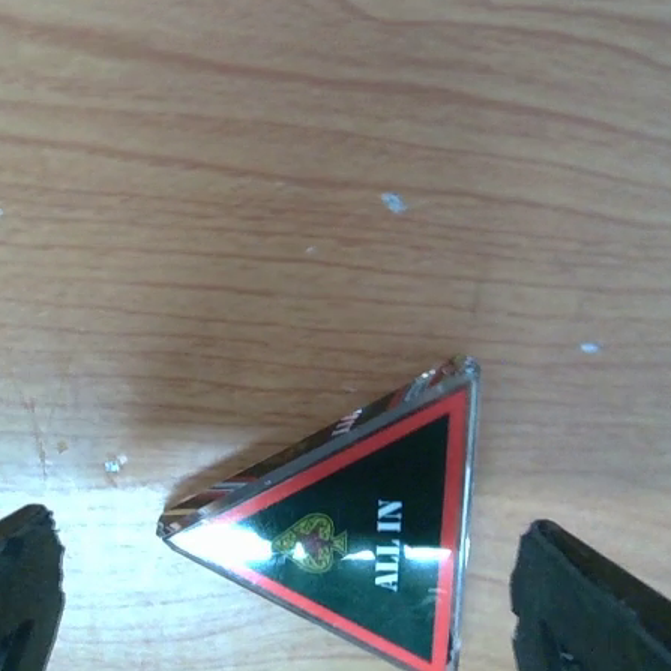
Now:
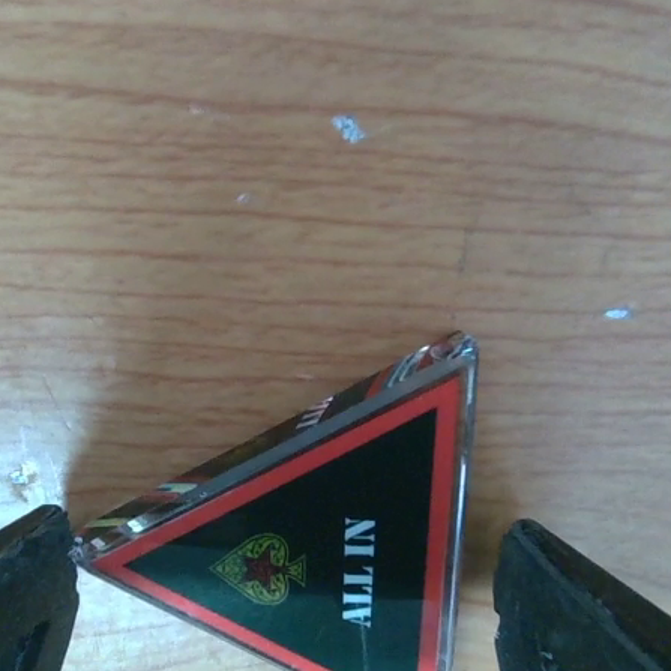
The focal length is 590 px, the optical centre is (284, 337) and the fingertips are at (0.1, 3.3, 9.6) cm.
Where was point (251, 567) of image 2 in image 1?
[303, 541]
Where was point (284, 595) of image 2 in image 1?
[329, 564]
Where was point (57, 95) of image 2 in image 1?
[175, 166]
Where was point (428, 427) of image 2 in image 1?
[442, 428]
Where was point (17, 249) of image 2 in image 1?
[130, 282]
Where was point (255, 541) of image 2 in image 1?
[308, 519]
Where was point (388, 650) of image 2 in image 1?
[410, 611]
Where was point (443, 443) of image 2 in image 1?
[454, 442]
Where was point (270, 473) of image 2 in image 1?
[320, 465]
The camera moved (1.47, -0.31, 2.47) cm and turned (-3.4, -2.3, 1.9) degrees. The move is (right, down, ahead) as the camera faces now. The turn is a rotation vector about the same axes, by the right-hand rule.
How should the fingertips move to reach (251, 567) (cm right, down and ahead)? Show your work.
In image 1: (303, 541)
Lens distortion: small
Without the rotation = (303, 541) rotated by (3.4, 2.3, -1.9) degrees = (332, 502)
Disparity in x = 332 − 251 = 81 px
Pixels from centre = 332 − 284 = 48 px
Depth = (focal length × move right − pixels from centre × move ahead) ÷ disparity = (590 × 1.47 − 48 × 2.47) ÷ 81 = (867.3 − 118.56) ÷ 81 = 748.74 ÷ 81 = 9.2 cm
Right of the camera = (x − centre x) × depth ÷ focal length = (251 − 284) × 9.2 ÷ 590 = -0.5 cm
Down from the camera = (y − centre y) × depth ÷ focal length = (567 − 337) × 9.2 ÷ 590 = 3.6 cm
From the fingertips = (right, down, depth) − fingertips = (-0.5, 3.6, 9.2) − (0.1, 3.3, 9.6) = (-0.6, 0.3, -0.4) cm
Between the fingers? yes
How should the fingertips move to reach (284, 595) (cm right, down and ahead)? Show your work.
In image 1: (329, 564)
Lens distortion: small
Without the rotation = (329, 564) rotated by (3.4, 2.3, -1.9) degrees = (359, 524)
Disparity in x = 359 − 284 = 75 px
Pixels from centre = 359 − 284 = 75 px
Depth = (focal length × move right − pixels from centre × move ahead) ÷ disparity = (590 × 1.47 − 75 × 2.47) ÷ 75 = (867.3 − 185.25) ÷ 75 = 682.05 ÷ 75 = 9.1 cm
Right of the camera = (x − centre x) × depth ÷ focal length = (284 − 284) × 9.1 ÷ 590 = 0.0 cm
Down from the camera = (y − centre y) × depth ÷ focal length = (595 − 337) × 9.1 ÷ 590 = 4.0 cm
From the fingertips = (right, down, depth) − fingertips = (0.0, 4.0, 9.1) − (0.1, 3.3, 9.6) = (-0.1, 0.7, -0.5) cm
Between the fingers? yes
